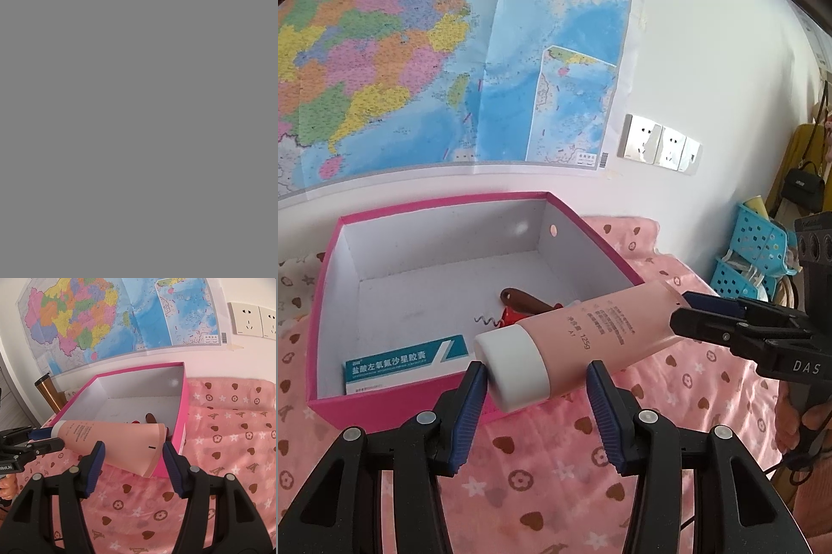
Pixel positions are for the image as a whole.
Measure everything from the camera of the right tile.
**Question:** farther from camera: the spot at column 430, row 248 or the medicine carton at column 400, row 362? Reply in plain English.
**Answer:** I'd go with the spot at column 430, row 248.

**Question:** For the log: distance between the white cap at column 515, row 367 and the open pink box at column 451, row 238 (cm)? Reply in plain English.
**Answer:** I'd say 28.1 centimeters.

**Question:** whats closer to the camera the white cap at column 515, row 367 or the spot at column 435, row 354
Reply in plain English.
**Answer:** Looks like the white cap at column 515, row 367.

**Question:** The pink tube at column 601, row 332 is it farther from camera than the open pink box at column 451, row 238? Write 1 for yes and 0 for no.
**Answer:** 0

